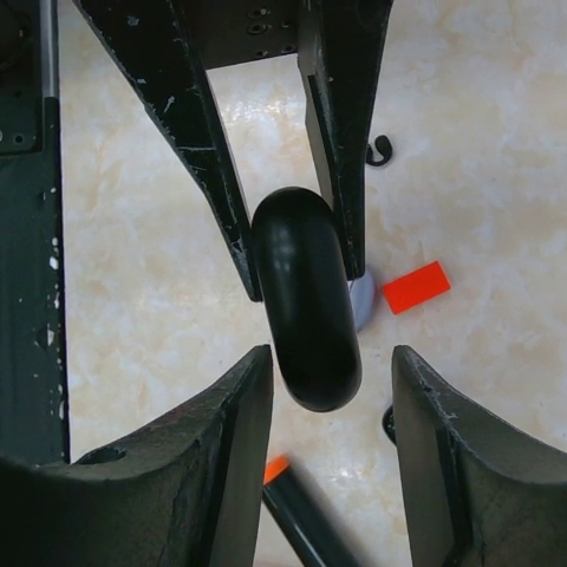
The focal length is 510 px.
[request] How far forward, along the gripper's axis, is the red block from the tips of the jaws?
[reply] 18.4 centimeters
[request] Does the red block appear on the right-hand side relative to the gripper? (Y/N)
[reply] Y
